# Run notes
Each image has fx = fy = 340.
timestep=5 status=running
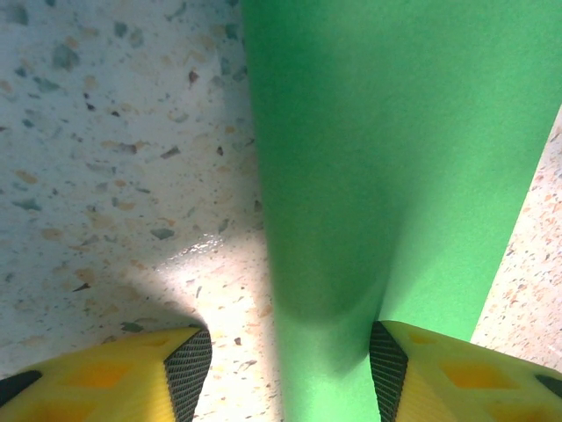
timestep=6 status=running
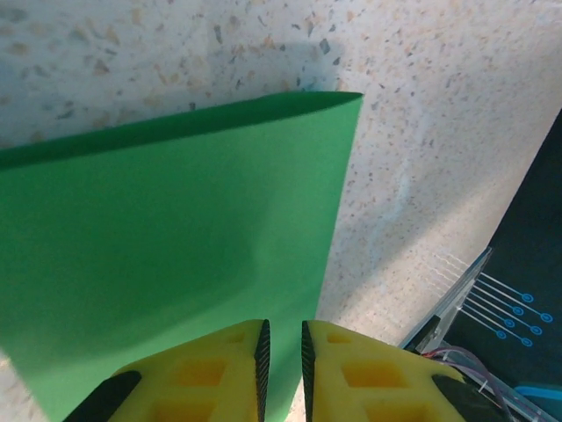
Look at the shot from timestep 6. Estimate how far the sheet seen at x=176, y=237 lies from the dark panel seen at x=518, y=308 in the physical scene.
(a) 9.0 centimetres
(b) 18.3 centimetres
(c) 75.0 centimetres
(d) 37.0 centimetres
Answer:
c
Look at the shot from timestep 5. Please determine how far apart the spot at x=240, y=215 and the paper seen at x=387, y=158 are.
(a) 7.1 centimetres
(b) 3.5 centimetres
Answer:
b
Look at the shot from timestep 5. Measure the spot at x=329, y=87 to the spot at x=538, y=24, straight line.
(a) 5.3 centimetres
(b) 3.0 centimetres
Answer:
a
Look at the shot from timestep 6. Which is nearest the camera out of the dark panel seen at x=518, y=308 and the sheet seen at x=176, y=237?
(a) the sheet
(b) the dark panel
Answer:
a
